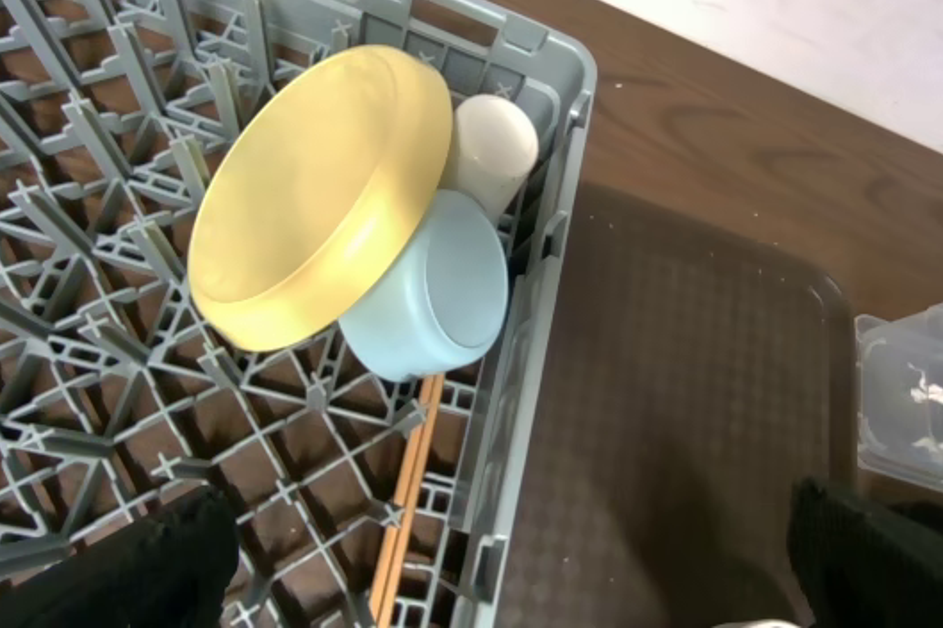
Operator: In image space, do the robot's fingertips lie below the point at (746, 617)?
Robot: No
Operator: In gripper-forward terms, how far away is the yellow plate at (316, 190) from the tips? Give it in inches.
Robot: 7.9 inches
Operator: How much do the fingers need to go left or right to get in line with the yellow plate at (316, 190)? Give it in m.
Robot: Left 0.089 metres
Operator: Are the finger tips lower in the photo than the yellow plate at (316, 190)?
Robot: Yes
